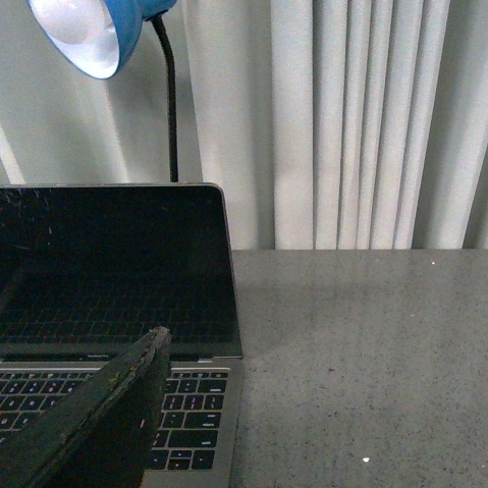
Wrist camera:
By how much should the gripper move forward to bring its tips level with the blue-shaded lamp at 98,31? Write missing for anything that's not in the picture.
approximately 33.2 centimeters
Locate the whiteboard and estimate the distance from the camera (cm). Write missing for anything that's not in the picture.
missing
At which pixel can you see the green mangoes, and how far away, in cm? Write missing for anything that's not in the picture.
missing
